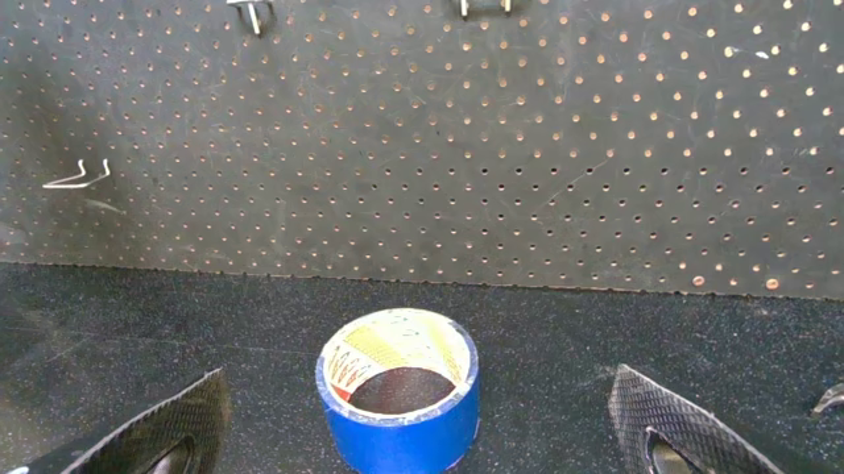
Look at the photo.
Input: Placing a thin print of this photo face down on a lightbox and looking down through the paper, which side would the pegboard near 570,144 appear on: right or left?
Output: Left
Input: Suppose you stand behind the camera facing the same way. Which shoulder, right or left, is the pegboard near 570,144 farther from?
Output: Left
